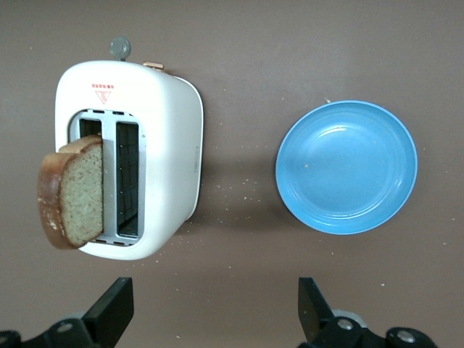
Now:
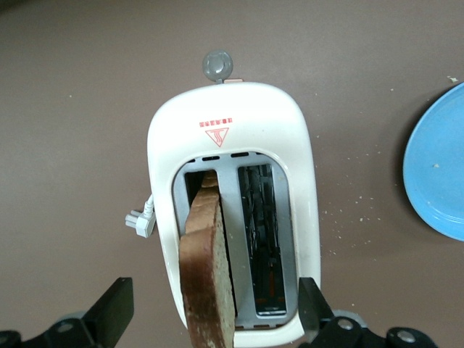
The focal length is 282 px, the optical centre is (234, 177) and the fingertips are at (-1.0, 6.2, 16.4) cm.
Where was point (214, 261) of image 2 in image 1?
[70, 174]
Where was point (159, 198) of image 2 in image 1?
[58, 133]
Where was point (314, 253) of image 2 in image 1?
[159, 194]
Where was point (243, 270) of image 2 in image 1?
[110, 198]
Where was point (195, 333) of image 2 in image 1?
[42, 214]
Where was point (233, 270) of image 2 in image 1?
[104, 198]
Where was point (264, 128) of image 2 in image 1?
[135, 98]
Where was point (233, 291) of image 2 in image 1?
[103, 214]
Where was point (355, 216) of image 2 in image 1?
[241, 194]
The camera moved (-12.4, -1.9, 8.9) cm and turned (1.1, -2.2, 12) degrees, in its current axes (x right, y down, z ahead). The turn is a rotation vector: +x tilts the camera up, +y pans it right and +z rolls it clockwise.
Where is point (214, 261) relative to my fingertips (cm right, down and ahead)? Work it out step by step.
In image 1: (70, 174)
Lens distortion: small
Corrected for the turn = (70, 174) rotated by (-1.1, 2.2, -12) degrees = (87, 212)
Shift in x = 87 − 214 = -127 px
Pixels from centre = 87 − 234 = -147 px
Depth = (focal length × move right − pixels from centre × move ahead) / shift = (282 × (-12.4) − (-147) × 8.9) / (-127) = (-3496.8 − (-1308.3)) / (-127) = -2188.5 / (-127) = 17.2 cm
Right of the camera = (x − centre x) × depth / focal length = (214 − 234) × 17.2 / 282 = -1.2 cm
Down from the camera = (y − centre y) × depth / focal length = (261 − 177) × 17.2 / 282 = 5.1 cm
Offset = (right, down, depth) − fingertips = (-1.2, 5.1, 17.2) − (-1.0, 6.2, 16.4) = (-0.2, -1.1, 0.8) cm
Between the fingers? maybe
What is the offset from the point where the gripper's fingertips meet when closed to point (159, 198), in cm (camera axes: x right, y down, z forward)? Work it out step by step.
In image 1: (58, 133)
Lens distortion: small
Corrected for the turn = (58, 133) rotated by (-1.1, 2.2, -12) degrees = (68, 175)
Shift in x = 68 − 159 = -91 px
Pixels from centre = 68 − 234 = -166 px
Depth = (focal length × move right − pixels from centre × move ahead) / shift = (282 × (-12.4) − (-166) × 8.9) / (-91) = (-3496.8 − (-1477.4)) / (-91) = -2019.4 / (-91) = 22.2 cm
Right of the camera = (x − centre x) × depth / focal length = (159 − 234) × 22.2 / 282 = -5.9 cm
Down from the camera = (y − centre y) × depth / focal length = (198 − 177) × 22.2 / 282 = 1.7 cm
Offset = (right, down, depth) − fingertips = (-5.9, 1.7, 22.2) − (-1.0, 6.2, 16.4) = (-4.9, -4.5, 5.8) cm
Between the fingers? no
